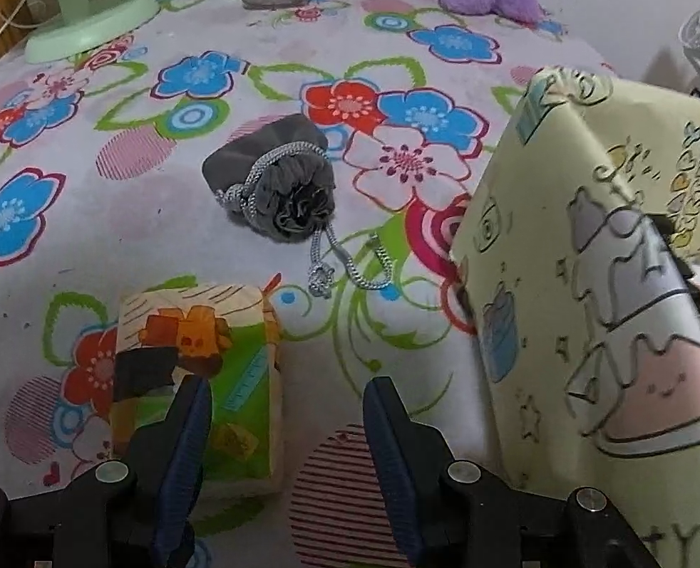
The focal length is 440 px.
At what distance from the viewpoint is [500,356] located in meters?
0.14

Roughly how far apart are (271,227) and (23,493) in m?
0.15

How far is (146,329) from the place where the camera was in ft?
0.46

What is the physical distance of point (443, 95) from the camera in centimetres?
27.8

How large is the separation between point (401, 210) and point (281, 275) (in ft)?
0.22

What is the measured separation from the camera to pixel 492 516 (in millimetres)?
65

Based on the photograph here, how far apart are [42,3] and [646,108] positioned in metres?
0.71

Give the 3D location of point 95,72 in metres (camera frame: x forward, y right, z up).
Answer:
(0.311, -0.220, 0.191)

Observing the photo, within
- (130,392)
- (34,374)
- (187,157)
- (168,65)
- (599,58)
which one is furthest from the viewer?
(599,58)

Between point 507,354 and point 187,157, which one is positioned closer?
point 507,354

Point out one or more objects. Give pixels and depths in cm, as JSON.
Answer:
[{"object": "flowered tablecloth", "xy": [147, 218], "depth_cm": 20.2}, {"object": "yellow fabric bin", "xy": [611, 289], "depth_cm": 7.7}]

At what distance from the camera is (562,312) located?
96 mm

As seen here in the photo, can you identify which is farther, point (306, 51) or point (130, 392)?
point (306, 51)

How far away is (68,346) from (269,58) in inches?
10.28

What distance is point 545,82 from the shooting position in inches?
3.91

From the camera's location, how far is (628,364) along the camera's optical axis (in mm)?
71

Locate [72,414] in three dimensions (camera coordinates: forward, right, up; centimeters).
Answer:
(14.1, -10.6, -5.2)

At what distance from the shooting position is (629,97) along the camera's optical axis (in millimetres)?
107
